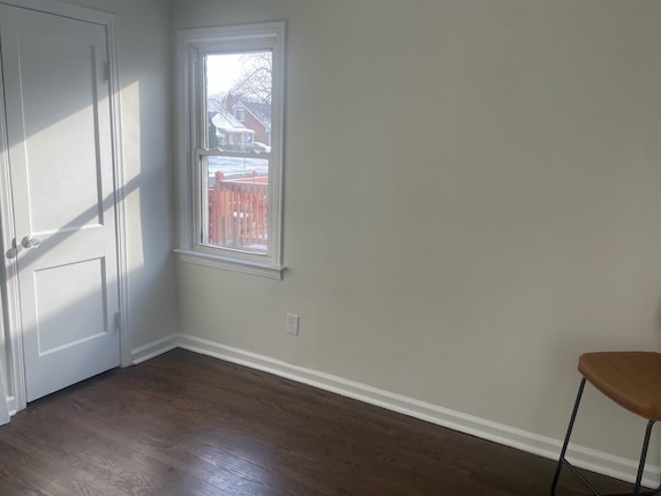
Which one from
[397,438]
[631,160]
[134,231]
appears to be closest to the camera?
[631,160]

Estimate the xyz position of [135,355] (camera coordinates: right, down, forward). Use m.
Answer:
(-1.27, 0.70, 3.37)

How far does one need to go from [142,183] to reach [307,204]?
1107 millimetres

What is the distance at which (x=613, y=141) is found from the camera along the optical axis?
2.24 m

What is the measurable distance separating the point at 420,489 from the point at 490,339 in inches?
31.3

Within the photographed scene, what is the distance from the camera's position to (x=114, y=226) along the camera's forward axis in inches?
124

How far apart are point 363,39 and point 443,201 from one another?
0.93 meters

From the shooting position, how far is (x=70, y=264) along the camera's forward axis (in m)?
2.92

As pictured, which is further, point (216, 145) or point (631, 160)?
point (216, 145)

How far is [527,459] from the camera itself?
2.49 metres

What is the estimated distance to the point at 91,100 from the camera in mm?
2909

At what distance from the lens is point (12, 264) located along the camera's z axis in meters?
2.61

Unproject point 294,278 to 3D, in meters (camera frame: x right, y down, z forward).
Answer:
(-0.22, 0.18, 3.13)

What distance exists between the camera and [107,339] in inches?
126

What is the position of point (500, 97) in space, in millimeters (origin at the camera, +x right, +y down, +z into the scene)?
(779, -692, 2417)

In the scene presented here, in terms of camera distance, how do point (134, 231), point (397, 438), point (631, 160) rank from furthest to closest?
point (134, 231) → point (397, 438) → point (631, 160)

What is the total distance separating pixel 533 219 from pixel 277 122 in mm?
1505

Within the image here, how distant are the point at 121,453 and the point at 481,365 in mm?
1785

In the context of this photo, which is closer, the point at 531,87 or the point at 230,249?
the point at 531,87

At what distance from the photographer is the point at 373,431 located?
105 inches

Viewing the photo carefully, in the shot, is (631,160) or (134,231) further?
(134,231)

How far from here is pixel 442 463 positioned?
244 centimetres

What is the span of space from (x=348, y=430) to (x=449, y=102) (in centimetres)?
172
